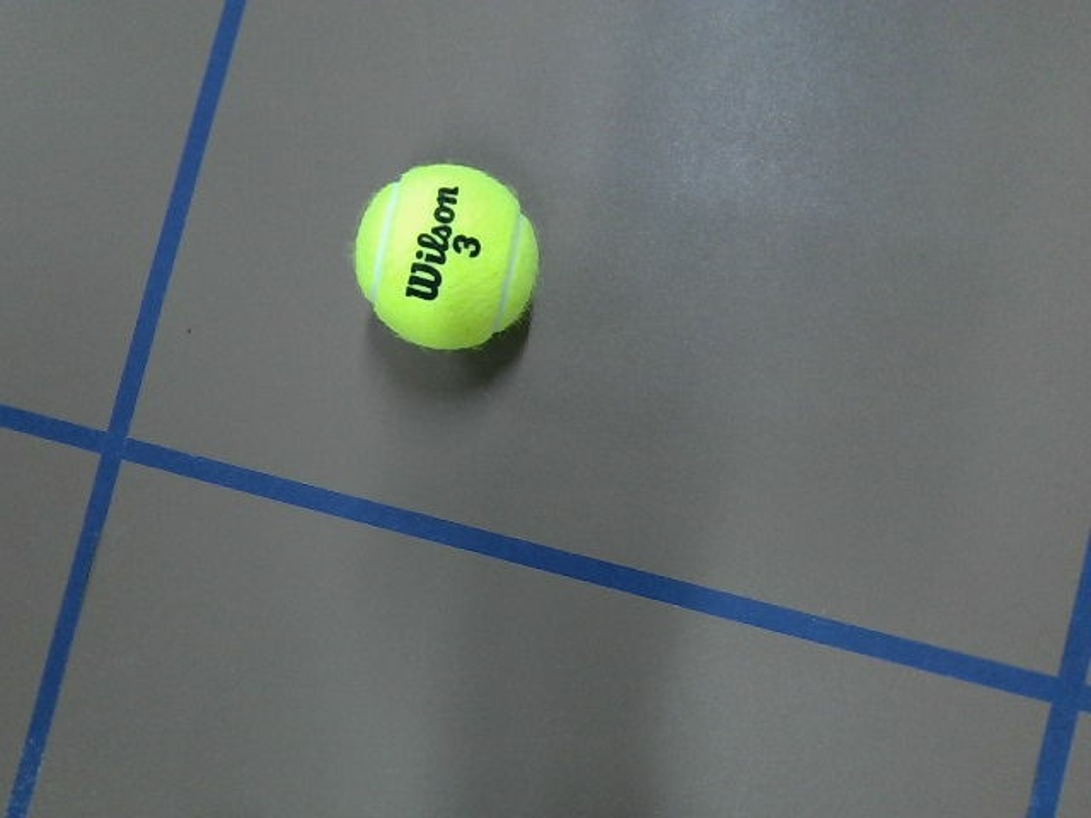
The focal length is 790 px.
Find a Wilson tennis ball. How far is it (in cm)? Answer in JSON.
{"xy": [445, 239], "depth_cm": 27.2}
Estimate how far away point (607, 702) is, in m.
0.319
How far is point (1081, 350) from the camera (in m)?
0.304
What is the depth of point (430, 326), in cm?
28.5
